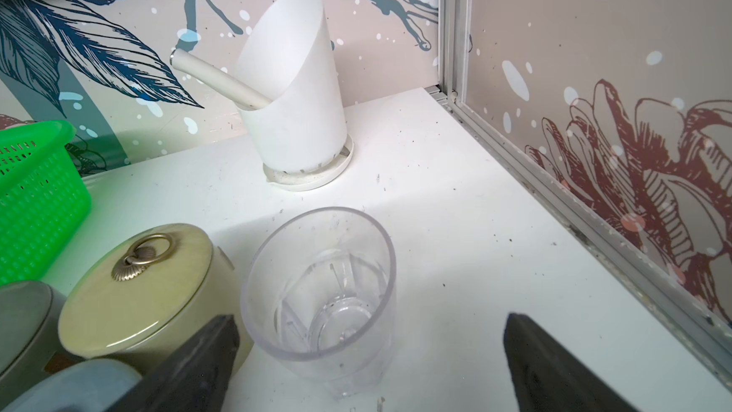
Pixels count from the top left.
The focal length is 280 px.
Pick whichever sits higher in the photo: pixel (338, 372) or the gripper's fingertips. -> the gripper's fingertips
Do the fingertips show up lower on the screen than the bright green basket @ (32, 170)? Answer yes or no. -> yes
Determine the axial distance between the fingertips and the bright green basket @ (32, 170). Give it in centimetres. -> 18.4 cm
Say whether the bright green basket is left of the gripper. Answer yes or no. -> yes
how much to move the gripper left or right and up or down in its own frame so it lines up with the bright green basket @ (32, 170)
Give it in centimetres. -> 33.6 cm left / 4.1 cm down
